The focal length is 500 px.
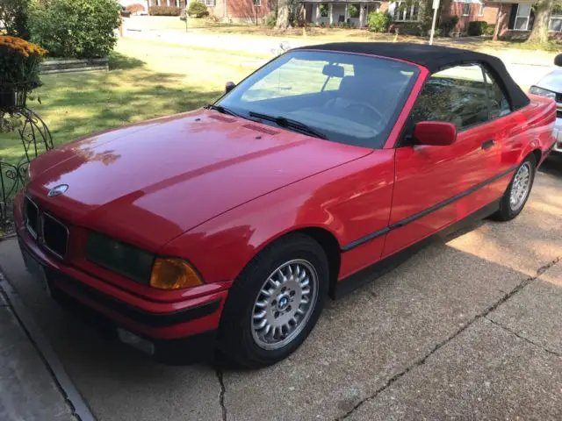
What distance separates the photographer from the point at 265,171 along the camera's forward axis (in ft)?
8.59

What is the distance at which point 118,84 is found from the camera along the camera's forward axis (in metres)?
10.7

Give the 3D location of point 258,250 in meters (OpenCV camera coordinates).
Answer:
(-0.10, 0.19, 2.32)

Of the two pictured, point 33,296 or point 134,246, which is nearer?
point 134,246

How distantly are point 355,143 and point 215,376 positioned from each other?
1.57 m

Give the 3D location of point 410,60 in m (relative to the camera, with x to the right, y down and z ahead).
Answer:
(0.88, -1.02, 3.38)

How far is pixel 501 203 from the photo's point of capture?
15.2 ft

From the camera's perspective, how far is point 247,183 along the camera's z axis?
248 centimetres

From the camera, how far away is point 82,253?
2318 mm

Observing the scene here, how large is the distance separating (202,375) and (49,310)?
3.81 ft

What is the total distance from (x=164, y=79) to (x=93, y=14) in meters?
2.19

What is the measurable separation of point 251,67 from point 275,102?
11.5m

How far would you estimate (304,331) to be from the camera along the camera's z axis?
9.30 feet

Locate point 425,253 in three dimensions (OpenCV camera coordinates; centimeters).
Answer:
(121, 36, 415)

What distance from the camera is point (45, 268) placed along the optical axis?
2.46m

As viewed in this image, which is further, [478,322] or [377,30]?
[377,30]

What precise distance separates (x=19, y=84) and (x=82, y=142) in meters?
1.55

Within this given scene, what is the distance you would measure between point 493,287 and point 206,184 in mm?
2392

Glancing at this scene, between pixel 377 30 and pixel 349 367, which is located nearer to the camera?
pixel 349 367

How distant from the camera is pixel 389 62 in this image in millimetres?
3439

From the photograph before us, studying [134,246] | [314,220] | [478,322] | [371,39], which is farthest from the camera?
[371,39]

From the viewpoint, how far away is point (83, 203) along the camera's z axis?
2371mm

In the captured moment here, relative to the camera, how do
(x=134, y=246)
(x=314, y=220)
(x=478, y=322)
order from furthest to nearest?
(x=478, y=322), (x=314, y=220), (x=134, y=246)
